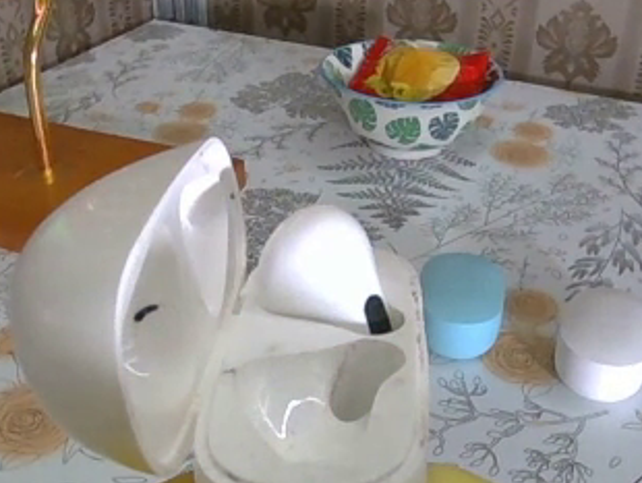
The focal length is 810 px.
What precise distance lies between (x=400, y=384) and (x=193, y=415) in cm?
1.9

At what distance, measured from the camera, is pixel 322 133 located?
580 millimetres

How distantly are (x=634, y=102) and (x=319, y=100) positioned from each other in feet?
0.92

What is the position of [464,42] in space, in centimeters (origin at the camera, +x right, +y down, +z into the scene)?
(13.2, -18.3, 73.9)

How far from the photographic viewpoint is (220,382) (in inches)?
2.89

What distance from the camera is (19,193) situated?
468 mm

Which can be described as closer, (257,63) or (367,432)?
(367,432)

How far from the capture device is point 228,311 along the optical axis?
84mm

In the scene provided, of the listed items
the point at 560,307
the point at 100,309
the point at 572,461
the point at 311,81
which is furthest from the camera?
the point at 311,81

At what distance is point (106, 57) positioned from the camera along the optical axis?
708mm

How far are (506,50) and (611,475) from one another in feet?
1.60

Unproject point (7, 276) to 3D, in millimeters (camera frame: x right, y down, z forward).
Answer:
(-166, 19, 424)

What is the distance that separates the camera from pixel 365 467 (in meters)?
0.06

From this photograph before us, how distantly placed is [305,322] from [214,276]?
0.035 ft

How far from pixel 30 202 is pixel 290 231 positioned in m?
0.41

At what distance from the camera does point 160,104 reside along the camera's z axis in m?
0.62

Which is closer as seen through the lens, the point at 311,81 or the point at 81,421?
the point at 81,421

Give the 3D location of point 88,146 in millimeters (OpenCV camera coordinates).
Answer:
(-151, -62, 517)

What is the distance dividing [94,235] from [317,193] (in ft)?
1.44

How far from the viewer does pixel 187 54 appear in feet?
2.35

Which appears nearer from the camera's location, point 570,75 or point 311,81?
point 311,81

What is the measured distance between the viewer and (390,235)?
18.36 inches

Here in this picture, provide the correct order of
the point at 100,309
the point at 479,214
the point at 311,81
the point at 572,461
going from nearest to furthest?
the point at 100,309 < the point at 572,461 < the point at 479,214 < the point at 311,81
